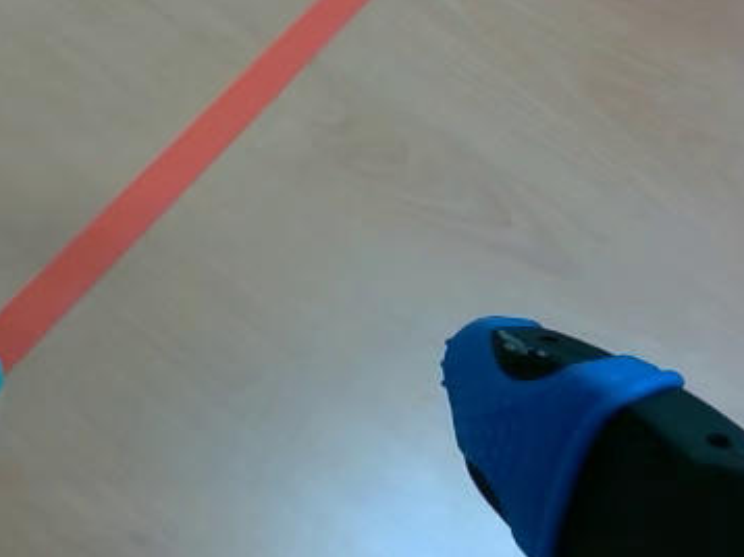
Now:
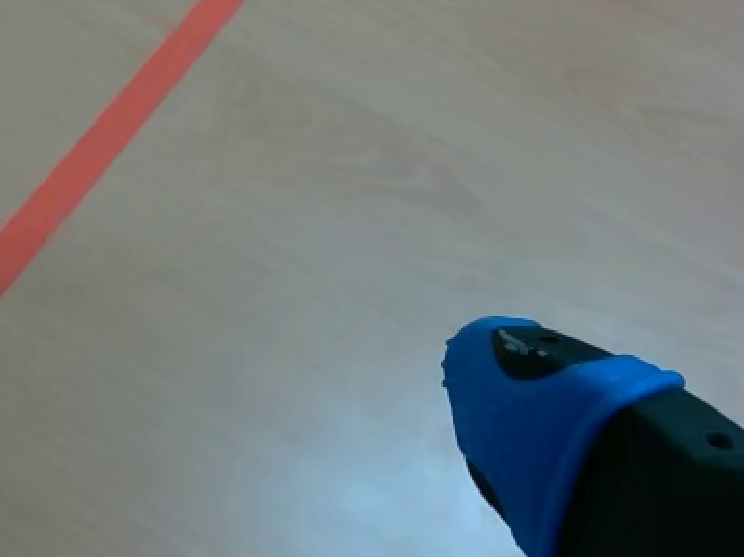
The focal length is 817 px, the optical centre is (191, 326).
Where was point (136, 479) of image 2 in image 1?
[193, 522]
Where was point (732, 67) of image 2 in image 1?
out of view
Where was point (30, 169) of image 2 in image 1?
[110, 176]
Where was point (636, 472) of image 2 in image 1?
on the gripper
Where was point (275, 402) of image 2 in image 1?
[346, 456]
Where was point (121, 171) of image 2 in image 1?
[205, 188]
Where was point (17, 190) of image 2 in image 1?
[95, 197]
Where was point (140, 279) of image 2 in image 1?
[215, 307]
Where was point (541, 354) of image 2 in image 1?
on the gripper
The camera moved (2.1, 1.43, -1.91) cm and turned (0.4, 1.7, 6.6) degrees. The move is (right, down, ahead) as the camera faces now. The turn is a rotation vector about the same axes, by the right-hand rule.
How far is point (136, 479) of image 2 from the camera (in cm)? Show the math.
Match in image 1: (193, 522)
Lens distortion: small
With the camera's turn undone = (193, 522) rotated by (-0.4, -1.7, -6.6) degrees = (192, 528)
Shift in x = 192 − 136 = 56 px
Pixels from centre = 192 − 191 = 1 px
Depth = (focal length × move right − pixels from centre × move ahead) / shift = (817 × 2.1 − 1 × (-1.91)) / 56 = (1715.7 − (-1.91)) / 56 = 1717.61 / 56 = 30.7 cm
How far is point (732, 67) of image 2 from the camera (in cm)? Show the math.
Match in image 1: out of view, so can't triangulate
Depth by eye ≈ 43.1 cm
